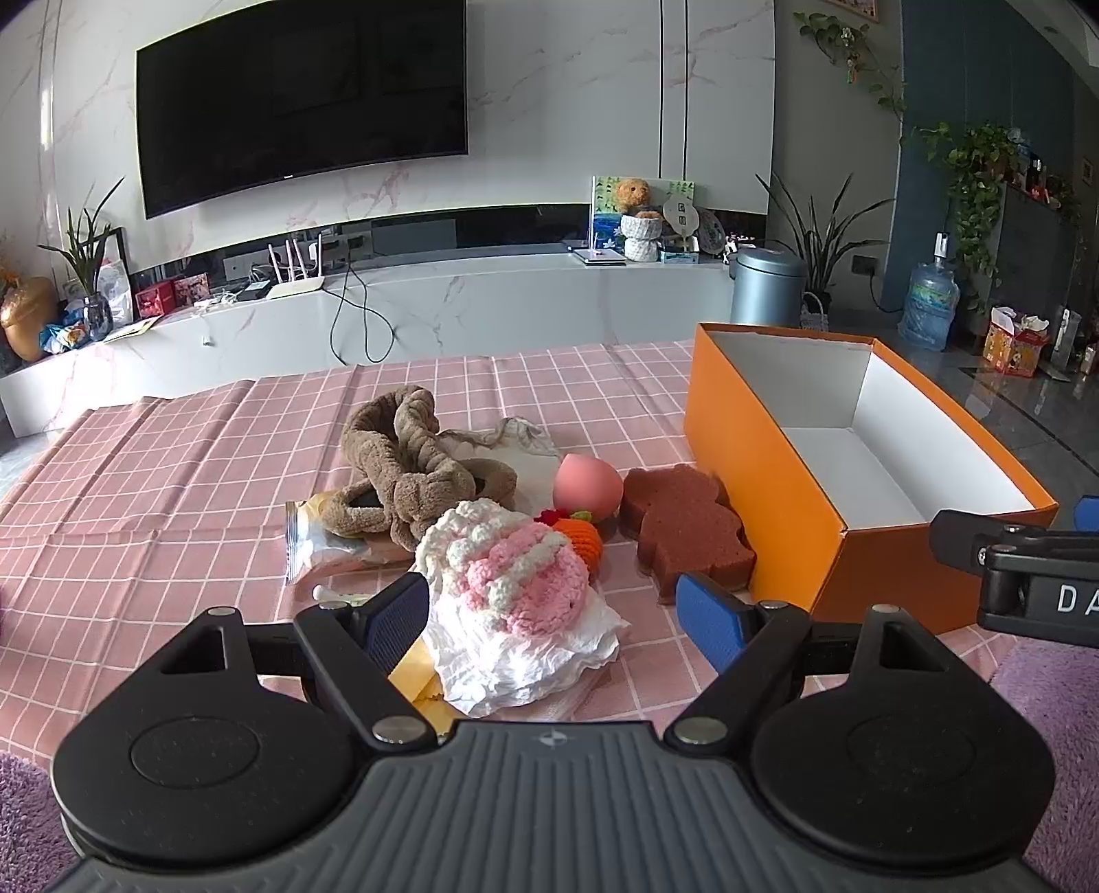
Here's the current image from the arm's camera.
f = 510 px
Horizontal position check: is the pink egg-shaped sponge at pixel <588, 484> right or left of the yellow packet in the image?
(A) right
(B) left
(A) right
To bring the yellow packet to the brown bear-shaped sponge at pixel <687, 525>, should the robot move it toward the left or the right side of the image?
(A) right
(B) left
(A) right
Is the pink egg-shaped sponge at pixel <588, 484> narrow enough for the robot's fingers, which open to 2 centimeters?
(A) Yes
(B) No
(B) No
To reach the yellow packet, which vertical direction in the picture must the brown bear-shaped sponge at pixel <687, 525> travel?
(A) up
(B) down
(B) down
